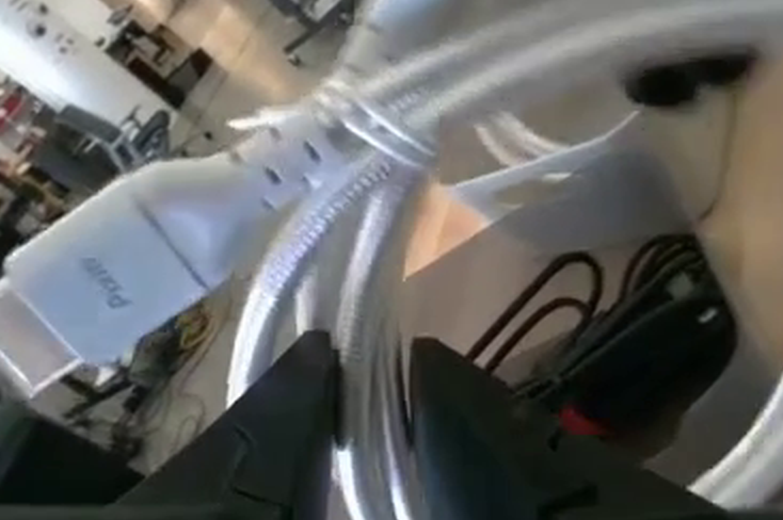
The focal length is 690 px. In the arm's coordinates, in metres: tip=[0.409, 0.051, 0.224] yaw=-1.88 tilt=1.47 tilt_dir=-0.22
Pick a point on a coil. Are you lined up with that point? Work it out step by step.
Coil: pixel (355, 316)
Going straight down, the gripper lands at: (373, 365)
Gap right in the image ≈ 0.004 m
Gap up in the image ≈ -0.001 m
Image right, in the arm's axes = (cos(yaw), sin(yaw)) = (cos(-1.88), sin(-1.88)) = (-0.304, -0.953)
Image up, in the arm's axes = (-sin(yaw), cos(yaw)) = (0.953, -0.304)
Move = gap right · image right + gap up · image up = 0.004 · (-0.304, -0.953) + (-0.001) · (0.953, -0.304) = (-0.002, -0.004) m
Target = tip + move = (0.409, 0.051) + (-0.002, -0.004) = (0.407, 0.047) m
Length of the move = √((-0.002)² + (-0.004)²) = 0.004 m
Lined up (within 0.02 m)? 0.004 < 0.02, so yes
